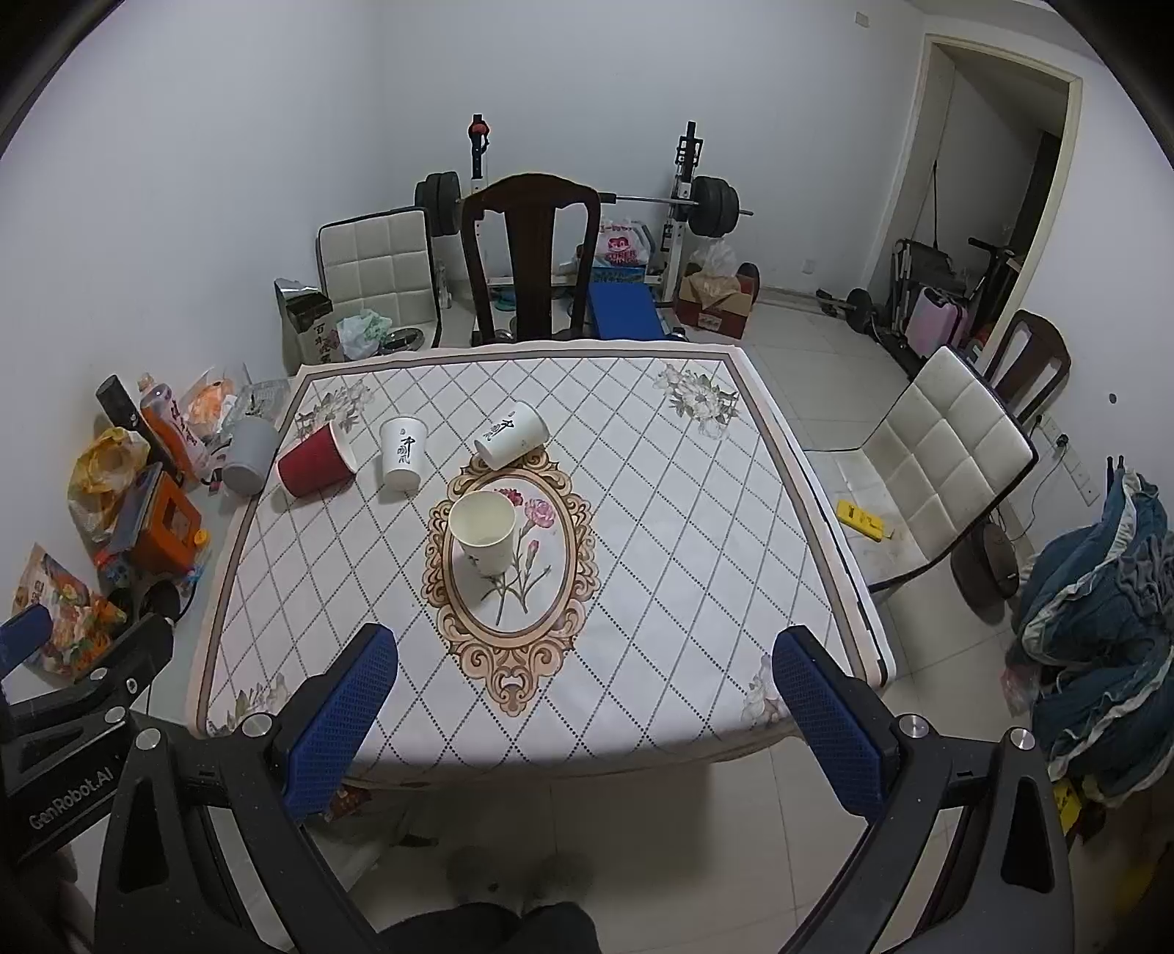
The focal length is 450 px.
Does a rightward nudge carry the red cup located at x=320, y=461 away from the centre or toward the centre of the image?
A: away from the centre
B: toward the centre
B
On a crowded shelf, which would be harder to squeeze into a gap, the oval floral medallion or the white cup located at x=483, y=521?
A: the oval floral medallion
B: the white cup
A
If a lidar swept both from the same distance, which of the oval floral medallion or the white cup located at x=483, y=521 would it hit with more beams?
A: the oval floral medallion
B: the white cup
A
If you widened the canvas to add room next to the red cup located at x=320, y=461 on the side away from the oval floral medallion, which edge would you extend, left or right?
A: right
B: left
B
